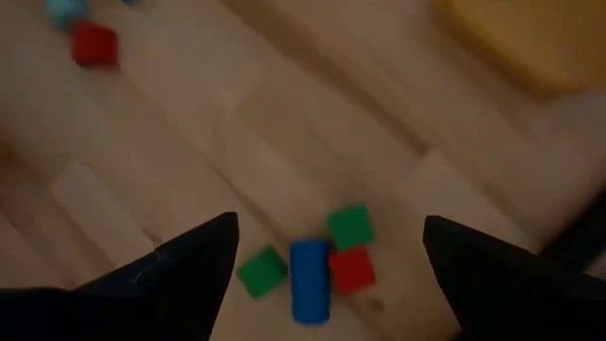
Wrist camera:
Lateral offset direction of the yellow block near x=540, y=37 relative to the TCP: left or right? Use a full sentence. With the gripper as reference, the yellow block near x=540, y=37 sits to the right.
How far do the fingertips need to slide left or right to match up with the blue block near x=310, y=250 (mm)? Use a full sentence. Seen from the wrist camera, the blue block near x=310, y=250 is offset from the fingertips by 7 millimeters to the left.
Estimate the vertical offset, in the gripper frame, from the end-effector axis to the blue block near x=310, y=250. Use mm. Use a full sentence. The up/down offset of the blue block near x=310, y=250 from the tool axis, in the gripper frame, is 88 millimeters down.
Would the yellow block near x=540, y=37 remain out ahead of the end effector after it moves 80 millimeters forward? Yes.
Up or down, going by the wrist camera, to point the end effector at the yellow block near x=540, y=37? Use a full sentence. For the jaws to point directly at the yellow block near x=540, y=37, the camera frame direction is up.
